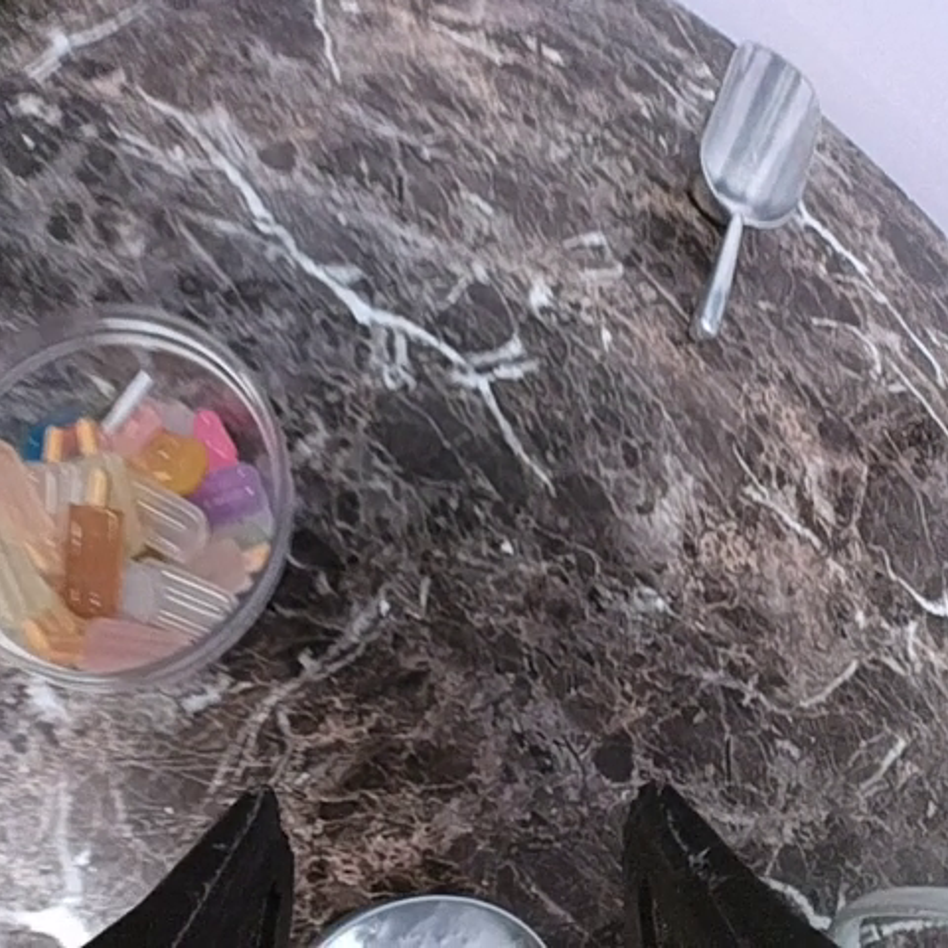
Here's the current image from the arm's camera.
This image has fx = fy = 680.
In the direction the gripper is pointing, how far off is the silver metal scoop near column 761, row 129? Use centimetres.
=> 26.0
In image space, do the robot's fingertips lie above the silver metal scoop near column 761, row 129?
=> no
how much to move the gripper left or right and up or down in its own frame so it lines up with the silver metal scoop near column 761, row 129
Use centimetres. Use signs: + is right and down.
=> +14.7, -11.9
